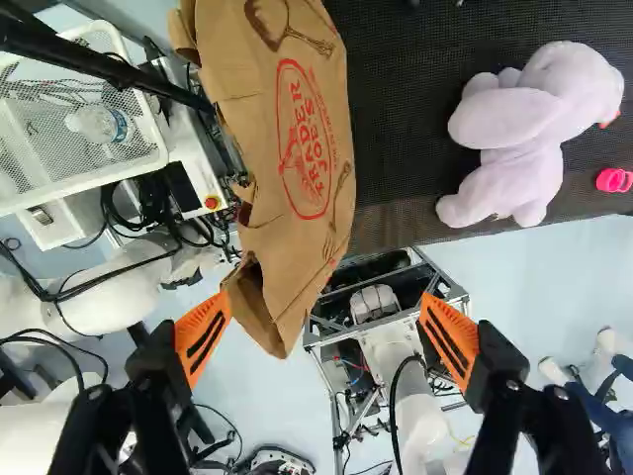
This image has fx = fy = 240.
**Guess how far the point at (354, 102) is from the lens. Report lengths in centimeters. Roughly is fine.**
44 cm from the camera.

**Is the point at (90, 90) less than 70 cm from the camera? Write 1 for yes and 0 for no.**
1

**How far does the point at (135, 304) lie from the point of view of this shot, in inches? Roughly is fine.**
Close to 16 in.

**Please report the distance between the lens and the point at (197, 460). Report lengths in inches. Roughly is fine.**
About 66 in.

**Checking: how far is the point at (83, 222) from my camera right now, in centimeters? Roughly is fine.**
Approximately 54 cm.

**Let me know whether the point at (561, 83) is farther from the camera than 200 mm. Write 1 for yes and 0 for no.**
1

